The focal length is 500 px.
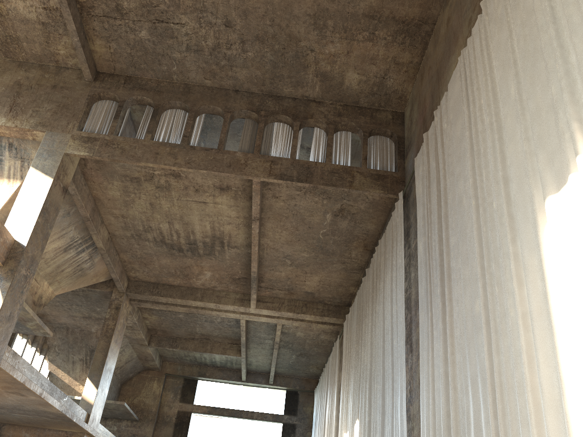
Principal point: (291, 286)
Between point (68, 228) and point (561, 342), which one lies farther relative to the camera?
point (68, 228)

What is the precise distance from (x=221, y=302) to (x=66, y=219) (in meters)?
6.04

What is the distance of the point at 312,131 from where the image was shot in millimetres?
16752

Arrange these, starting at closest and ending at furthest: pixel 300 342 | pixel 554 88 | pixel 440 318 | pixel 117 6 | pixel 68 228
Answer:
pixel 554 88
pixel 440 318
pixel 117 6
pixel 68 228
pixel 300 342

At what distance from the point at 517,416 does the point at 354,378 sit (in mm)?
9559

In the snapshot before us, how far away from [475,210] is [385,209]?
21.5 feet

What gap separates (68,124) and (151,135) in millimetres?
1973

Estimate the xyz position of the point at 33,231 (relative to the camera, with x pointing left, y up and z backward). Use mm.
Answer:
(5442, 1159, -10570)

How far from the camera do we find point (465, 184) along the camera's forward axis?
287 inches

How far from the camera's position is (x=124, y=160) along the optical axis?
11583 millimetres

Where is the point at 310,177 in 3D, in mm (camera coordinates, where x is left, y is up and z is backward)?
(-449, 2552, -11780)

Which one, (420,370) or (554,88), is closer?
(554,88)

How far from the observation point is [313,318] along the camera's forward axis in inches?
724

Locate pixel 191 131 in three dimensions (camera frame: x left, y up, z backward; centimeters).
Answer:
(247, 383, -1234)

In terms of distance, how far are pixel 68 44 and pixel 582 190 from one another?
12.3 m

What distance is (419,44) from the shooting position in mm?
11314

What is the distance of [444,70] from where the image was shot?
9.74 meters

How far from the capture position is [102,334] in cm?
1721

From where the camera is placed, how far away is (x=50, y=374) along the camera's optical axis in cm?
2253

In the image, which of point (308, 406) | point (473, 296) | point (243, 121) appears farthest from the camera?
point (308, 406)

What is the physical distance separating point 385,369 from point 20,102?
10.7 m

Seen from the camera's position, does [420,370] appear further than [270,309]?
No

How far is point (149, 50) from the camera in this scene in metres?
12.2
